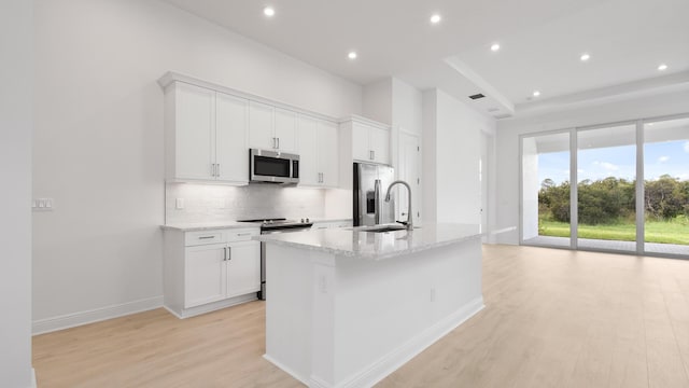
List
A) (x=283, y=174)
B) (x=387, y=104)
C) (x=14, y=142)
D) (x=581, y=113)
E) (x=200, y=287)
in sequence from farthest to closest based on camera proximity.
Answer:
(x=581, y=113) > (x=387, y=104) > (x=283, y=174) > (x=200, y=287) > (x=14, y=142)

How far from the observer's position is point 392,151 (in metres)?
5.79

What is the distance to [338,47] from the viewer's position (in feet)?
15.5

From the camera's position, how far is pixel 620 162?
7.29 meters

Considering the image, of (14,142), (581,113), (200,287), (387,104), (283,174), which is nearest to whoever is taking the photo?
(14,142)

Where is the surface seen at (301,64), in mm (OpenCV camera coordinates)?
(-675, -2058, 5152)

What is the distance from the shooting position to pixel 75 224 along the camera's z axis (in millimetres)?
3084

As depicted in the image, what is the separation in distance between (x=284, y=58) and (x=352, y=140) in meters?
1.60

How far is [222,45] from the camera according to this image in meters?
4.16

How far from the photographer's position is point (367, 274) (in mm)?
2109

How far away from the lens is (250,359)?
237 centimetres

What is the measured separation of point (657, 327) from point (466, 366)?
7.11 feet

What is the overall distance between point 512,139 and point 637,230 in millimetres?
3343

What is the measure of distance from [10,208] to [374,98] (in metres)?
5.21

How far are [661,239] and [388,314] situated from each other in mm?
7844

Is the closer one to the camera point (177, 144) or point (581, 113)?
point (177, 144)

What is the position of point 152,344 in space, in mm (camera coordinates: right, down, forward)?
(-1566, 1224, 2646)

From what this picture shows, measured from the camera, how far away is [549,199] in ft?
26.9

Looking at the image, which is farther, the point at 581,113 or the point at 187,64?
the point at 581,113

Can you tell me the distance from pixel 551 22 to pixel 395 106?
2.49 meters

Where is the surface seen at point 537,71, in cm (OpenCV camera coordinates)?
(359, -227, 603)

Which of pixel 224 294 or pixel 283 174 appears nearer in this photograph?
pixel 224 294

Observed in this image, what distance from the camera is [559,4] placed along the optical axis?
3656 millimetres
